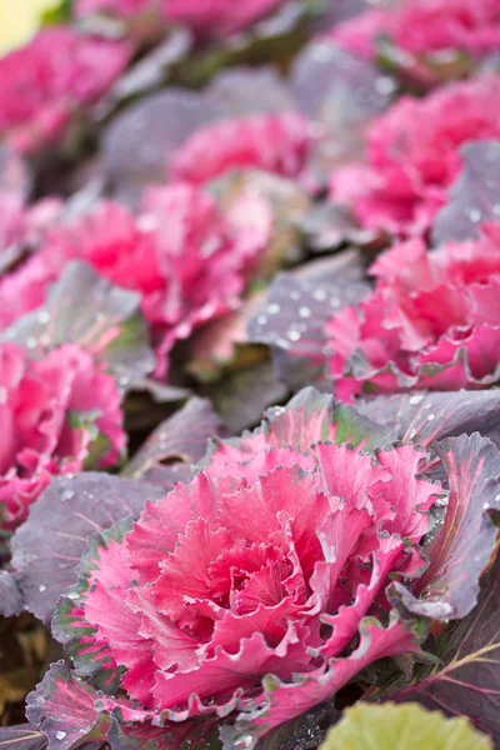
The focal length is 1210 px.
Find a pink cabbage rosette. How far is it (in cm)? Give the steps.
Location: (250, 580)
Edge pixels: (29, 715), (423, 453)
Apparent size = √((423 - 29)² + (715 - 453)²) = 473 px
Physical size ≈ 23.0 cm
Distance = focal length × physical size / apparent size = 1210 × 23.0 / 473 = 58.8 cm
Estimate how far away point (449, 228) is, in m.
0.853
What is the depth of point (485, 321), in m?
0.684
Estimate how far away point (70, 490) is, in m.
0.704
